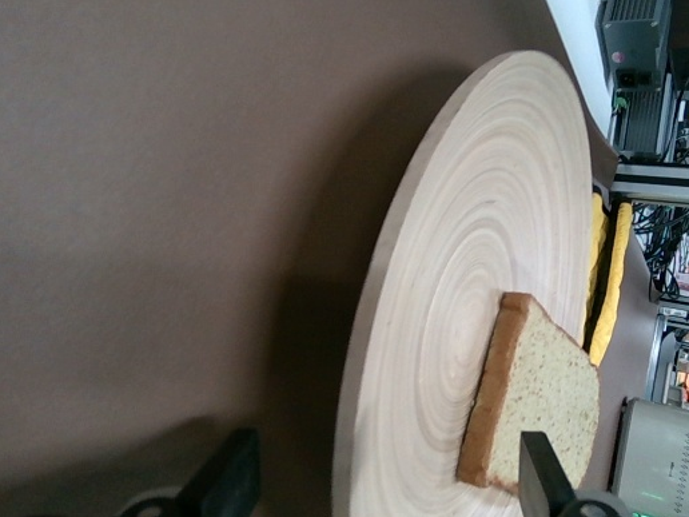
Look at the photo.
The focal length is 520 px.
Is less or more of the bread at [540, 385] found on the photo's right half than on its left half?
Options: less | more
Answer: more
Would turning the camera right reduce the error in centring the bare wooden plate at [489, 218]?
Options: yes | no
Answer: yes
